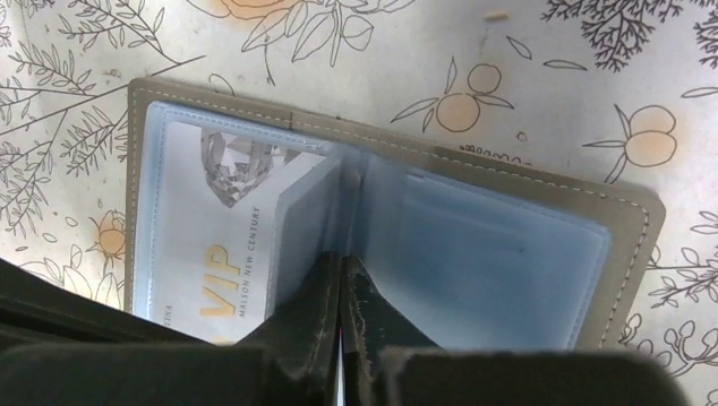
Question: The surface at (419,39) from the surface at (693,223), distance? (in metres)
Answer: 0.084m.

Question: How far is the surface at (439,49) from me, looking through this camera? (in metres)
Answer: 0.132m.

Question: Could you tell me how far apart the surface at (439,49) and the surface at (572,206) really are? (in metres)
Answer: 0.055m.

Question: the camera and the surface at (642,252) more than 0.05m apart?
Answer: Yes.

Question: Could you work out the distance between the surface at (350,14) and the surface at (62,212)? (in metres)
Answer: 0.138m.

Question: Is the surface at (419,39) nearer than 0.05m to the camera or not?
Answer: No.

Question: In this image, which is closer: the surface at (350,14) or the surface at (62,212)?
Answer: The surface at (350,14).

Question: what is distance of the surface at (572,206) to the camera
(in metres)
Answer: 0.131m.

